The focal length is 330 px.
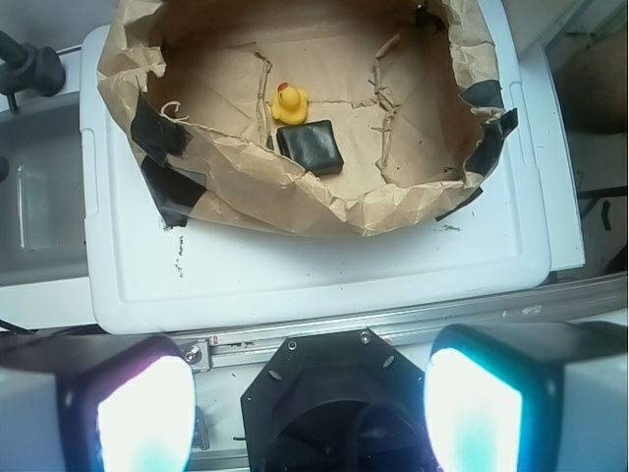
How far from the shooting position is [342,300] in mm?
281

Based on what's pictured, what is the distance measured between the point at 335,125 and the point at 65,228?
0.266m

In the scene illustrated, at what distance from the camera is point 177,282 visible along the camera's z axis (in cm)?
28.3

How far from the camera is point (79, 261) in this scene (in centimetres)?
28.7

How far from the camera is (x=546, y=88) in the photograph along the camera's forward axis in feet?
0.960

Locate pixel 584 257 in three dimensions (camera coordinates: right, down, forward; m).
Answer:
(0.274, 0.016, 0.289)

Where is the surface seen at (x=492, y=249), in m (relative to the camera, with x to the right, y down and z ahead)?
(0.174, 0.008, 0.284)

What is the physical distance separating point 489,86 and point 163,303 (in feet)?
0.950

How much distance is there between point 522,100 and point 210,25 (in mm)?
299

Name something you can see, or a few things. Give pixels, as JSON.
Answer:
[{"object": "black hexagonal mount", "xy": [329, 393]}]

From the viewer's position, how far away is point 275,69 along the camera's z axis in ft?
0.956

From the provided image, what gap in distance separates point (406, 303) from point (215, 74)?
268 millimetres

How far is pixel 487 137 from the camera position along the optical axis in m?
0.174

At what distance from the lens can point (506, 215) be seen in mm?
285

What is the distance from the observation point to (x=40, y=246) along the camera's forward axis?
28.9 centimetres
